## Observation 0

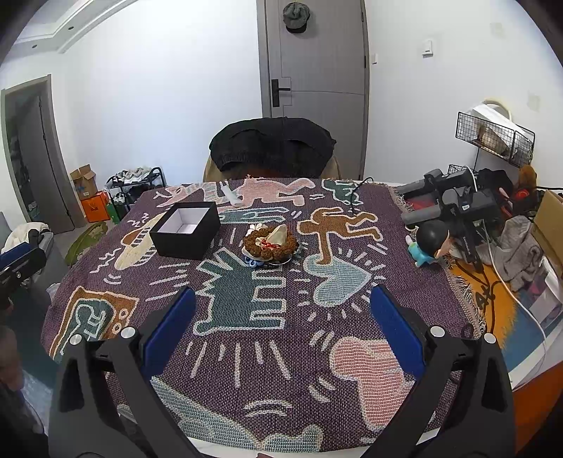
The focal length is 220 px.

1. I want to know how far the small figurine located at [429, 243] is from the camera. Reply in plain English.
The depth of the small figurine located at [429, 243] is 11.6 inches.
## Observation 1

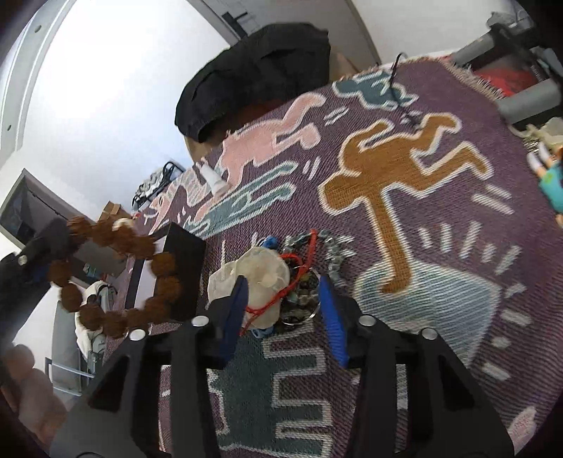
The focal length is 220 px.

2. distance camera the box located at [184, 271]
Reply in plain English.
In camera coordinates, the box located at [184, 271] has a depth of 9.5 inches.
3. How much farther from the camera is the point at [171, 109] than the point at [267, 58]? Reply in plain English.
The additional distance from the camera to the point at [171, 109], beyond the point at [267, 58], is 36.9 inches.
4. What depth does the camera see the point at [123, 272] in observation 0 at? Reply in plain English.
The distance between the lens and the point at [123, 272] in observation 0 is 13.6 inches.
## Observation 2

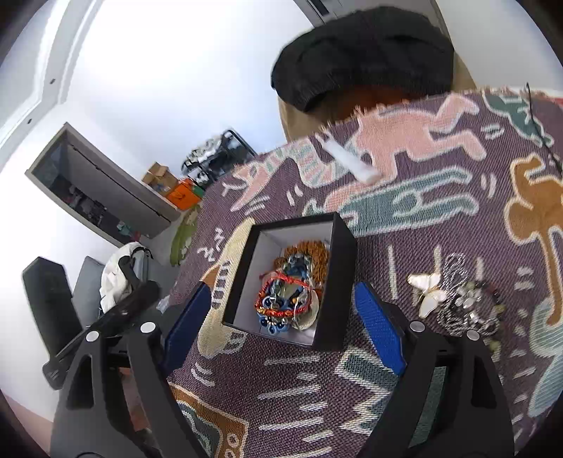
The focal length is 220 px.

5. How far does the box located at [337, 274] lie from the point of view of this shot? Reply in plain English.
The box located at [337, 274] sits 6.8 inches from the camera.
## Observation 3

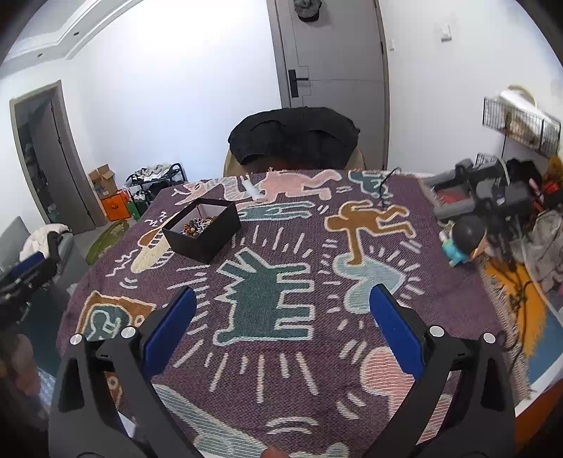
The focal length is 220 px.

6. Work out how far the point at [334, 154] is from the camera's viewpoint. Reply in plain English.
In camera coordinates, the point at [334, 154] has a depth of 27.4 inches.
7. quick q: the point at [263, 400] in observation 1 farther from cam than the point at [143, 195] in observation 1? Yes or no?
No.
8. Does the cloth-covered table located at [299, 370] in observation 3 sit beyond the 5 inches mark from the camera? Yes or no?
Yes.
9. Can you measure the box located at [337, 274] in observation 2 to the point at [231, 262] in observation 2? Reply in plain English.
Taking depth into account, the box located at [337, 274] in observation 2 and the point at [231, 262] in observation 2 are 7.8 inches apart.
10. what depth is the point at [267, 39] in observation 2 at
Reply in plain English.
The range from the camera to the point at [267, 39] in observation 2 is 41.0 inches.
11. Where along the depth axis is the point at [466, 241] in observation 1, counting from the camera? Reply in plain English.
The camera sees the point at [466, 241] in observation 1 at a depth of 4.6 inches.
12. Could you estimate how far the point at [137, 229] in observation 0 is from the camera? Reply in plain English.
The camera sees the point at [137, 229] in observation 0 at a depth of 18.5 inches.
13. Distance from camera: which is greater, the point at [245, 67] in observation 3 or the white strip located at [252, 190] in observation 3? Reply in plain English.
Comparing the point at [245, 67] in observation 3 with the white strip located at [252, 190] in observation 3, the object at greater depth is the point at [245, 67] in observation 3.
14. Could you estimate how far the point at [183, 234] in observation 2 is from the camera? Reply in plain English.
The distance between the lens and the point at [183, 234] in observation 2 is 90.4 inches.
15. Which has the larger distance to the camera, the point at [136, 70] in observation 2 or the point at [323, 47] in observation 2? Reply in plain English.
Of the point at [136, 70] in observation 2 and the point at [323, 47] in observation 2, the more remote from the camera is the point at [136, 70] in observation 2.
